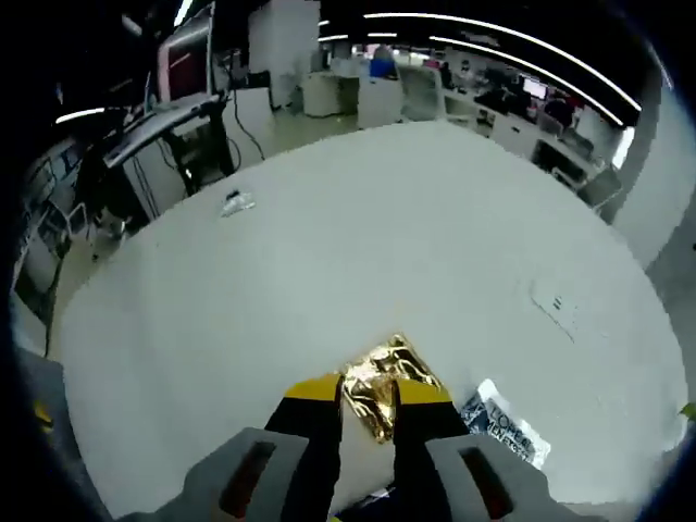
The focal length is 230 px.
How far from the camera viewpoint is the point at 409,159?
38.3cm

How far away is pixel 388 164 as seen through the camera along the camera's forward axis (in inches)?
14.15

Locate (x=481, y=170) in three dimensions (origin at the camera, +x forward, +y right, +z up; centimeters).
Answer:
(40.5, 24.8, 21.6)

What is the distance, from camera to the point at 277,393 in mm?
141

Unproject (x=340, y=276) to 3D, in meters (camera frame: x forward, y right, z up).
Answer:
(0.209, -0.020, -0.004)

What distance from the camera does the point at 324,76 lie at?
2.260 m

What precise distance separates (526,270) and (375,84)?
8.313 ft

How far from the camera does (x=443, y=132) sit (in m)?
0.551

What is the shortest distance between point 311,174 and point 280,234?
0.137 m

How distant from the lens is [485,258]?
0.241m

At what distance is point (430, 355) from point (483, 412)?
6.6 centimetres

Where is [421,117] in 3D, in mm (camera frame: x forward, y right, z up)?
(1370, 423, 1134)

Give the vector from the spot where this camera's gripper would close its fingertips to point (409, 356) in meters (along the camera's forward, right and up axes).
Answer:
(0.037, 0.024, -0.008)

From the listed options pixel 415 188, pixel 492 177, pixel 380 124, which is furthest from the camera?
pixel 380 124

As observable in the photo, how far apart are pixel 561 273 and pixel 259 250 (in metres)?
0.398

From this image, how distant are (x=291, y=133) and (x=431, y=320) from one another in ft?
9.431

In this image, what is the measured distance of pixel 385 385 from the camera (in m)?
0.149

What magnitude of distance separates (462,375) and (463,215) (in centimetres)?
21.3

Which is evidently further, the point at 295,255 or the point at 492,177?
the point at 492,177

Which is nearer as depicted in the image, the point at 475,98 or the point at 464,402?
the point at 464,402

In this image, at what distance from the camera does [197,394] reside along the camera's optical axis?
0.414 feet

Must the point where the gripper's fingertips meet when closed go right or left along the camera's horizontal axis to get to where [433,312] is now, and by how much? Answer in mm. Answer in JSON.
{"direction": "right", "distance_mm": 50}

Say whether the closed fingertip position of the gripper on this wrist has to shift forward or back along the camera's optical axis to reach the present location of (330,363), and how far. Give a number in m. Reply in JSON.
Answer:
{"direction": "forward", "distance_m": 0.032}

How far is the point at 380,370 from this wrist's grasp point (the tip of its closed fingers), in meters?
0.032

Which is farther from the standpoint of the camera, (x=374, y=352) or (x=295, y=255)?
(x=295, y=255)

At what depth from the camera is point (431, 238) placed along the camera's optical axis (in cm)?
25.1

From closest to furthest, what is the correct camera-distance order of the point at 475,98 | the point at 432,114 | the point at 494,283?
the point at 494,283
the point at 432,114
the point at 475,98
